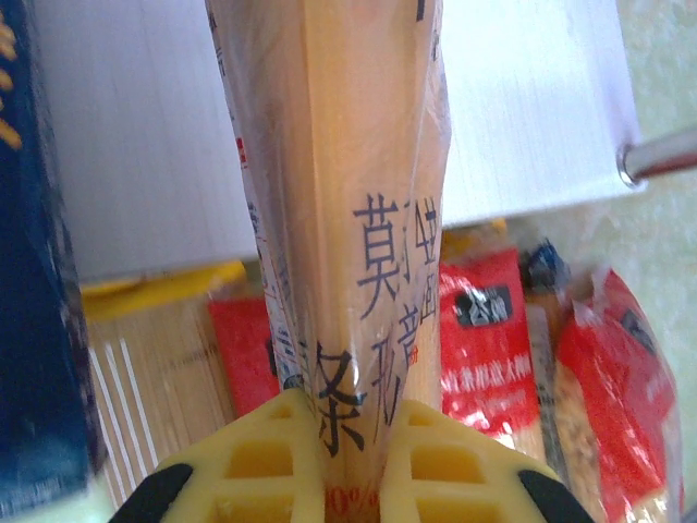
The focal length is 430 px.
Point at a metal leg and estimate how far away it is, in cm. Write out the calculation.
Location: (659, 158)
Endpoints: (654, 139), (665, 173)
Apparent span = √((665 − 654)² + (173 − 139)²) = 36 px
Real span ≈ 2.4 cm
Distance = focal length × real span / apparent span = 430 × 2.4 / 36 = 28.7 cm
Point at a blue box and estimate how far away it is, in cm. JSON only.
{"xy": [38, 274], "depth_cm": 11.0}
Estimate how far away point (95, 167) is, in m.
0.148
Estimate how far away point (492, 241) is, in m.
0.268
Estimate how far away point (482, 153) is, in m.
0.234
